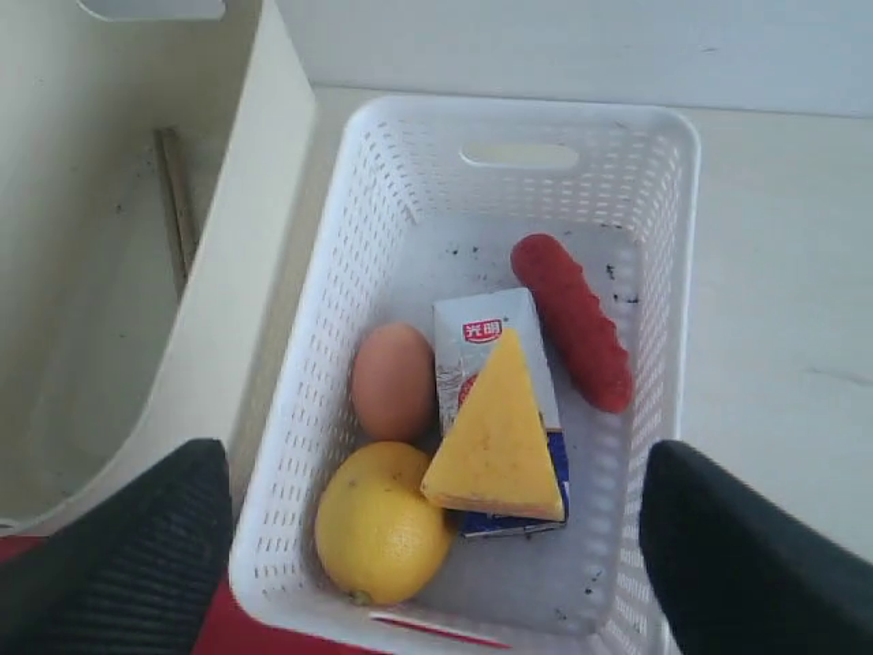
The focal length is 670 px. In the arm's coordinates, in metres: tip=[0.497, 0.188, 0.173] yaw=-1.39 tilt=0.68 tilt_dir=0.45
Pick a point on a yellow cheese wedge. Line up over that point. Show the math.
Yellow cheese wedge: at (493, 467)
Where the gripper would land: (503, 500)
Offset right in the picture ≈ -0.003 m
Offset up in the picture ≈ 0.012 m
Picture right, in the arm's axes = (cos(yaw), sin(yaw)) = (cos(-1.39), sin(-1.39)) = (0.180, -0.984)
Picture up, in the arm's axes = (-sin(yaw), cos(yaw)) = (0.984, 0.180)
Move = offset right * picture right + offset up * picture up = -0.003 * (0.180, -0.984) + 0.012 * (0.984, 0.180) = (0.011, 0.005) m
New position = tip + move = (0.497, 0.188) + (0.011, 0.005) = (0.508, 0.193) m
Distance to move = sqrt(0.011^2 + 0.005^2) = 0.012 m
Lined up already (within 0.02 m)? 0.012 < 0.02, so yes
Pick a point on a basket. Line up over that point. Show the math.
Basket: at (444, 180)
Where the gripper would land: (503, 500)
Offset right in the picture ≈ -0.032 m
Offset up in the picture ≈ 0.156 m
Picture right, in the arm's axes = (cos(yaw), sin(yaw)) = (cos(-1.39), sin(-1.39)) = (0.180, -0.984)
Picture up, in the arm's axes = (-sin(yaw), cos(yaw)) = (0.984, 0.180)
Move = offset right * picture right + offset up * picture up = -0.032 * (0.180, -0.984) + 0.156 * (0.984, 0.180) = (0.148, 0.060) m
New position = tip + move = (0.497, 0.188) + (0.148, 0.060) = (0.645, 0.248) m
Distance to move = sqrt(0.148^2 + 0.060^2) = 0.160 m
Lined up already (within 0.02 m)? 0.160 >= 0.02, so no
